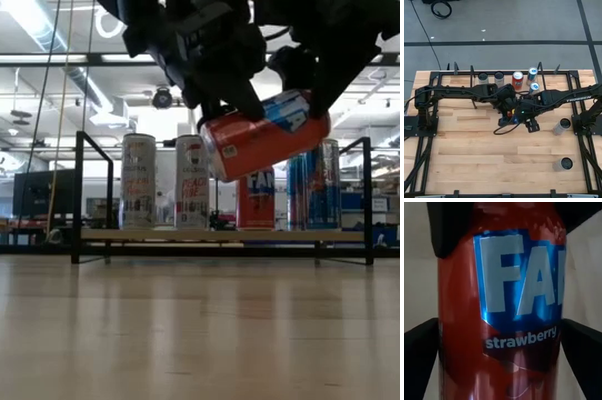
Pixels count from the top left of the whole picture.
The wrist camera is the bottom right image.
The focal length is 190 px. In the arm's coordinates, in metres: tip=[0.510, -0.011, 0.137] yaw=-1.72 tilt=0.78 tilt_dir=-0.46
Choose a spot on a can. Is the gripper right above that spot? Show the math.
Can: pixel (501, 294)
Where the gripper would land: (506, 329)
Offset right in the image ≈ -0.018 m
Offset up in the image ≈ 0.003 m
Image right, in the arm's axes = (cos(yaw), sin(yaw)) = (cos(-1.72), sin(-1.72)) = (-0.149, -0.989)
Image up, in the arm's axes = (-sin(yaw), cos(yaw)) = (0.989, -0.149)
Move = offset right · image right + offset up · image up = -0.018 · (-0.149, -0.989) + 0.003 · (0.989, -0.149) = (0.006, 0.017) m
Goal = tip + move = (0.510, -0.011) + (0.006, 0.017) = (0.516, 0.006) m
Distance to move = √(0.006² + 0.017²) = 0.018 m
Lined up (within 0.02 m)? 0.018 < 0.02, so yes
